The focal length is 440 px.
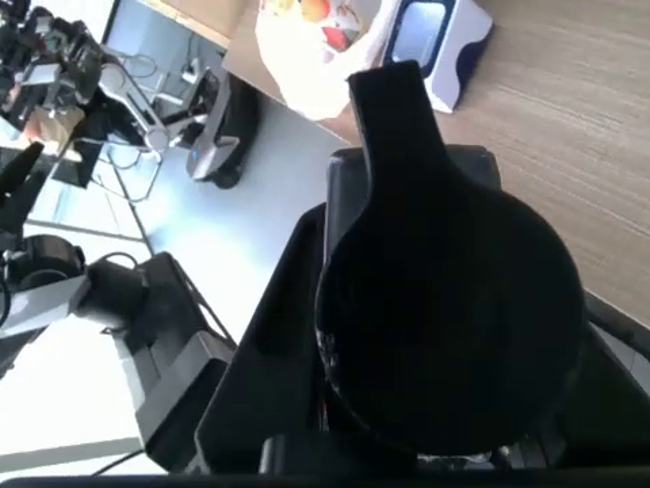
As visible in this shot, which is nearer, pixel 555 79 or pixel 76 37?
pixel 555 79

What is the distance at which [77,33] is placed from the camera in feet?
5.943

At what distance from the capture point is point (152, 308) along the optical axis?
22.70 inches

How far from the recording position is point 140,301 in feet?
1.898

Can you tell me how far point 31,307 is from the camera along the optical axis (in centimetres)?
50.6

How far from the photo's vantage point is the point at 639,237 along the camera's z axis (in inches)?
11.31

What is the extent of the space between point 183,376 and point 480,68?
0.449 meters

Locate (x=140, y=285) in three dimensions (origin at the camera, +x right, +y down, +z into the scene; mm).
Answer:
(-235, 53, 583)

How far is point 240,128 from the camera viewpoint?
2106mm

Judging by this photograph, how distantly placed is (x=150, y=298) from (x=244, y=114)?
1.673 meters

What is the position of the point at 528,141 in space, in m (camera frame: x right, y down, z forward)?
(0.175, -0.088, 0.367)

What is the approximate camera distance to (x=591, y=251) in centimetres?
31.0

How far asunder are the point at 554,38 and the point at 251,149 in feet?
6.428

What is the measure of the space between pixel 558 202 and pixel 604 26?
0.151m

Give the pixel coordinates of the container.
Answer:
(450, 312)

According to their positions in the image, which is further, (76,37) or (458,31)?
(76,37)

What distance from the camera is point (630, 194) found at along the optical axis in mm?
297

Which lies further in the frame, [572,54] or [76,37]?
[76,37]
